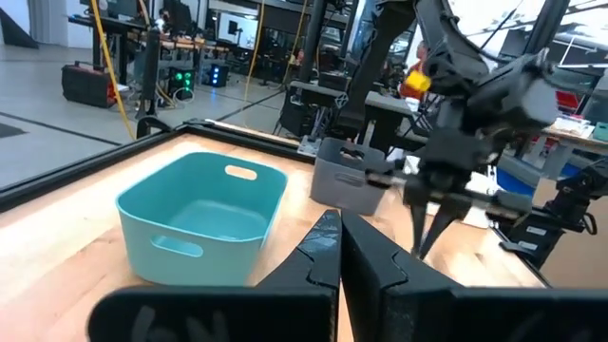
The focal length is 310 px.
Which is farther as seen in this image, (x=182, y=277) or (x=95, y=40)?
(x=95, y=40)

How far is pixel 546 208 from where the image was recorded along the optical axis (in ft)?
2.588

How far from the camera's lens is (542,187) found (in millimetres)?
2029

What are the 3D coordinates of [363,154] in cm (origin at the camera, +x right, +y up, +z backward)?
(13.1, 4.5, -71.4)

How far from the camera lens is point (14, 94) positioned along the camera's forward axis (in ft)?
10.974

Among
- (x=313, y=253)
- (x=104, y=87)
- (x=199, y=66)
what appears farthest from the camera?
(x=199, y=66)

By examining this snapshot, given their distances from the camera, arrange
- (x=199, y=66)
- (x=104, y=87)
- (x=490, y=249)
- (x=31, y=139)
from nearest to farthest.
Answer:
(x=490, y=249) → (x=31, y=139) → (x=104, y=87) → (x=199, y=66)

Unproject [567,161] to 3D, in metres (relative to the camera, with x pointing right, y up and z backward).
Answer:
(1.909, 0.095, -2.227)

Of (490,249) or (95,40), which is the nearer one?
(490,249)

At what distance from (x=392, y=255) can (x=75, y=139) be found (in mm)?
3311

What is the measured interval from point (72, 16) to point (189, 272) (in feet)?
16.246

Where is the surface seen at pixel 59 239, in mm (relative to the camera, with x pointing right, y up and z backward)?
(-270, -72, -333)

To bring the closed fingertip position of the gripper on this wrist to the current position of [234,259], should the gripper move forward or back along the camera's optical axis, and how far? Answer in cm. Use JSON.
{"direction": "forward", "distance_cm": 17.7}

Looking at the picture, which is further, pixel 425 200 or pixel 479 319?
pixel 425 200

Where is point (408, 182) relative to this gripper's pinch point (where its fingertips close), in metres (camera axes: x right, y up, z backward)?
(0.112, 0.008, -0.259)

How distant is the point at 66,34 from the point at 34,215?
19.746ft

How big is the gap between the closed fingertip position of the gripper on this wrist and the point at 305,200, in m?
0.459

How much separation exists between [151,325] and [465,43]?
0.516 metres

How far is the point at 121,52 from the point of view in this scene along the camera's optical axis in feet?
13.909

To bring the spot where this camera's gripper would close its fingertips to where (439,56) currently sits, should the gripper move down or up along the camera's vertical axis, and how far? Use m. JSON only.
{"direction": "up", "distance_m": 0.178}

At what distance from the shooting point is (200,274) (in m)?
0.291

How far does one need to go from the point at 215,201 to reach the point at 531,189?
2.546m

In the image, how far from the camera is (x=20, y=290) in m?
0.265

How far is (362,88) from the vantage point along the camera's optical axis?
2.252ft

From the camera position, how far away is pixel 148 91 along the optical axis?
362.2cm

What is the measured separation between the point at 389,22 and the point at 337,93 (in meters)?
0.576

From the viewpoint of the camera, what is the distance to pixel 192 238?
0.888 ft
